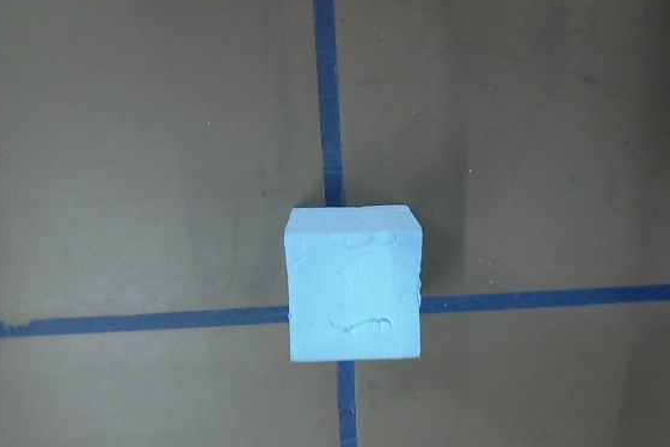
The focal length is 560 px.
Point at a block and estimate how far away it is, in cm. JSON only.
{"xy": [352, 257], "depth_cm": 22.3}
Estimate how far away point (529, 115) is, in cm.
24.8
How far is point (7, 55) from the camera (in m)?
0.239
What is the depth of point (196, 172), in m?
0.255
